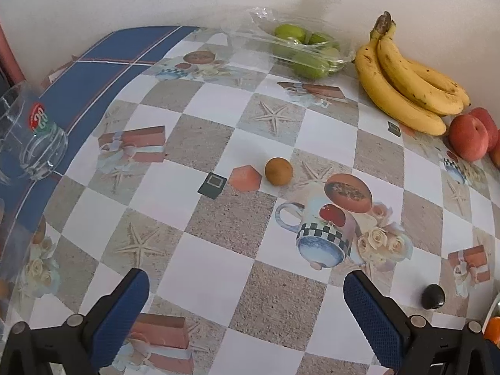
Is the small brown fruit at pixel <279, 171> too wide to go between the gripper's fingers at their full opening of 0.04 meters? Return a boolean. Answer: false
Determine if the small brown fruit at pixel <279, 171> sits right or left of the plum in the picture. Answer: left
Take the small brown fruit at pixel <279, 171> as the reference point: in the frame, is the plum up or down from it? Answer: down
